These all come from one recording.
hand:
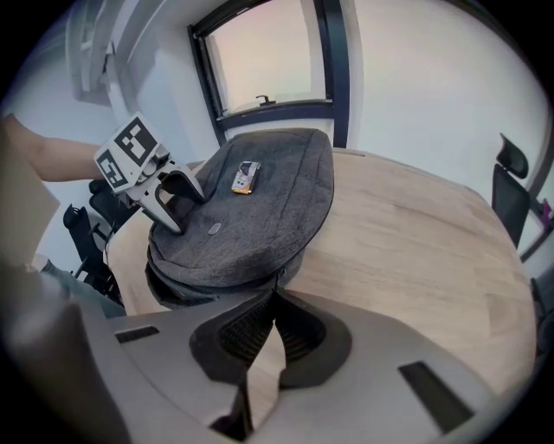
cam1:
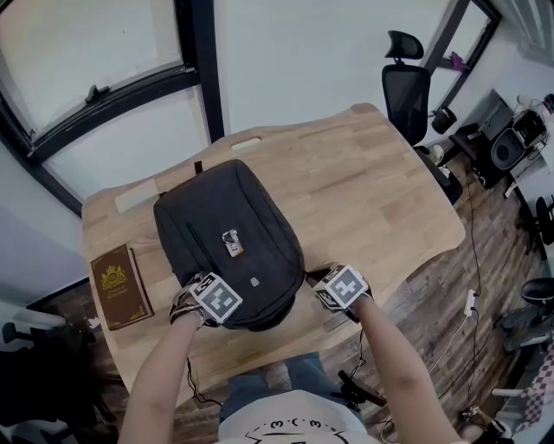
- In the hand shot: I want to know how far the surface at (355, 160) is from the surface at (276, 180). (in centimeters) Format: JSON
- {"value_cm": 31.6}
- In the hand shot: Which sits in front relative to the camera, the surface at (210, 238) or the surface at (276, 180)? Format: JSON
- {"value": "surface at (210, 238)"}
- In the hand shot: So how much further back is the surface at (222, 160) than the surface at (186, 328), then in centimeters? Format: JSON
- {"value_cm": 22.4}
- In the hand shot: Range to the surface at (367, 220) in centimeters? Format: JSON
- {"value_cm": 19.0}
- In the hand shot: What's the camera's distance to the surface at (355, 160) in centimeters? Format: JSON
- {"value_cm": 35.3}
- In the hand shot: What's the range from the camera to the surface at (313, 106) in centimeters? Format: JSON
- {"value_cm": 54.3}
